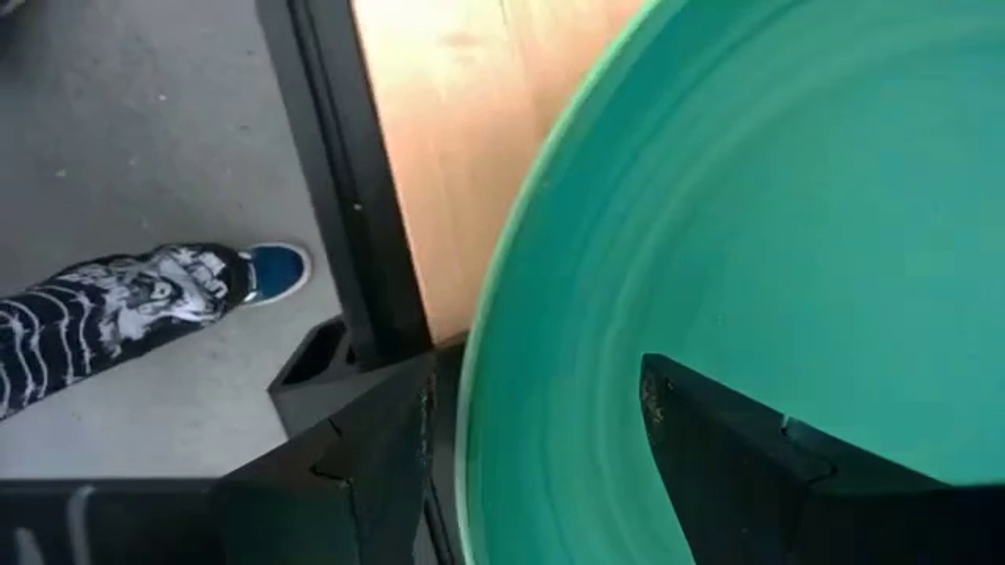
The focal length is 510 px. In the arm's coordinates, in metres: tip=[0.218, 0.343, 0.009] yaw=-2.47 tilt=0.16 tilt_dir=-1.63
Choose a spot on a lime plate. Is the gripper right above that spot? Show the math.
Lime plate: at (756, 234)
Spot straight below the gripper: (538, 353)
Gap right in the image ≈ 0.058 m
Gap up in the image ≈ 0.026 m
Image right, in the arm's axes = (cos(yaw), sin(yaw)) = (cos(-2.47), sin(-2.47)) = (-0.783, -0.622)
Image up, in the arm's axes = (-sin(yaw), cos(yaw)) = (0.622, -0.783)
Move = gap right × image right + gap up × image up = 0.058 × (-0.783, -0.622) + 0.026 × (0.622, -0.783) = (-0.029, -0.056) m
Target = tip + move = (0.218, 0.343) + (-0.029, -0.056) = (0.189, 0.287) m
Length of the move = √((-0.029)² + (-0.056)²) = 0.063 m
Lined up (within 0.02 m)? 0.063 ≥ 0.02, so no
